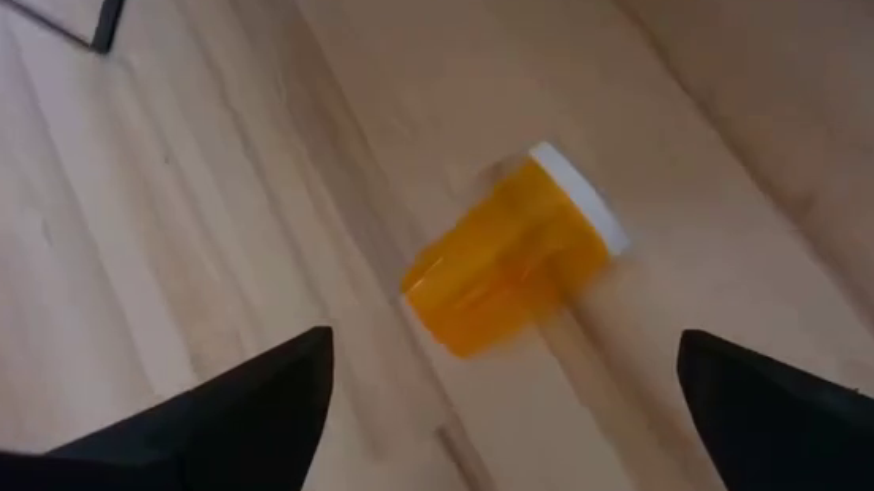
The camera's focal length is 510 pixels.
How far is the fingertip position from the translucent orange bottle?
6 cm
